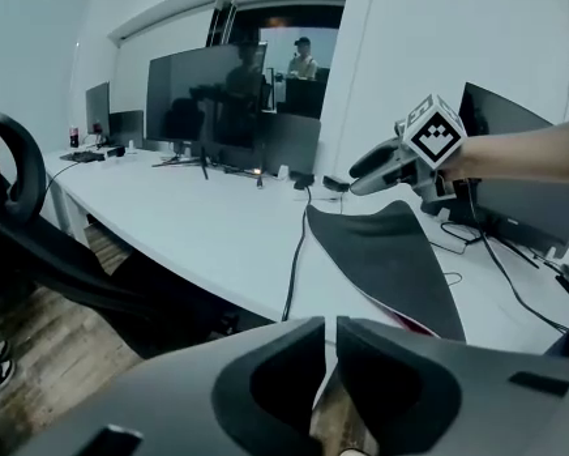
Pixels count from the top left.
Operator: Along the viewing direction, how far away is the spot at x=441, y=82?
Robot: 488 mm
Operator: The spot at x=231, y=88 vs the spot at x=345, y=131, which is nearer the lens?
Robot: the spot at x=231, y=88
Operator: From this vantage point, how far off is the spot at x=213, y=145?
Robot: 697 mm
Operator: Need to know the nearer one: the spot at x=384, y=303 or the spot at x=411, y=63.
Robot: the spot at x=384, y=303
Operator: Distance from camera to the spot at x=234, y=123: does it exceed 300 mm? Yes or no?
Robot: yes
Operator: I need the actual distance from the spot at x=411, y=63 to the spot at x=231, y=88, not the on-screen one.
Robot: 675 mm
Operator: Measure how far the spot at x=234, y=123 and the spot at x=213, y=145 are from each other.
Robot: 124 mm
